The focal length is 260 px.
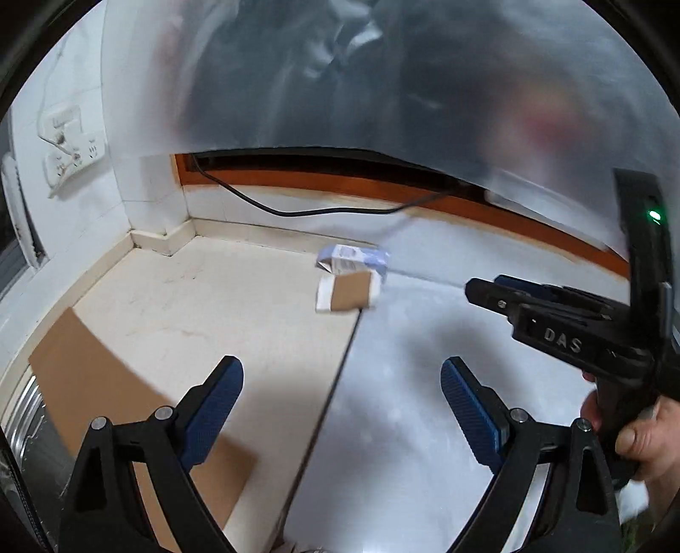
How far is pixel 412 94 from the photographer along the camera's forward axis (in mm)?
222

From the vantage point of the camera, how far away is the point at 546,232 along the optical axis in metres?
0.290

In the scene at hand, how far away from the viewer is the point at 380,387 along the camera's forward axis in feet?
0.908

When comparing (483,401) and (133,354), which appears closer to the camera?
(483,401)

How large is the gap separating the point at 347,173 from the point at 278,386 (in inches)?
11.52

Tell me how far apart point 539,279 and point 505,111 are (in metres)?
0.275

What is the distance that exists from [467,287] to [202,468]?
286 millimetres

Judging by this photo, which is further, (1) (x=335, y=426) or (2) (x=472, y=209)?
(2) (x=472, y=209)

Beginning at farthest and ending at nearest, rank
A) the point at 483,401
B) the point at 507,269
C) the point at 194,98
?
the point at 507,269
the point at 194,98
the point at 483,401

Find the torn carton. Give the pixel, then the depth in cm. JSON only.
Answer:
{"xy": [351, 279], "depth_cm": 35.6}

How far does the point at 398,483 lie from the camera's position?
194 millimetres

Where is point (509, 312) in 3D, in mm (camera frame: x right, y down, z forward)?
(107, 16, 140)

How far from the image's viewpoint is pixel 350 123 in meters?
0.254

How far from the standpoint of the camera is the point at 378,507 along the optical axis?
176 mm

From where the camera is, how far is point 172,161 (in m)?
0.391

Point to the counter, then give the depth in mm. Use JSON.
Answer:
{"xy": [221, 298], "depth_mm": 372}

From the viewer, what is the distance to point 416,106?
0.230m

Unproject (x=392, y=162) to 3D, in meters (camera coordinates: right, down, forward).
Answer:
(0.070, -0.162, 0.311)

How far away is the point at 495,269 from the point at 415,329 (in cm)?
16.9
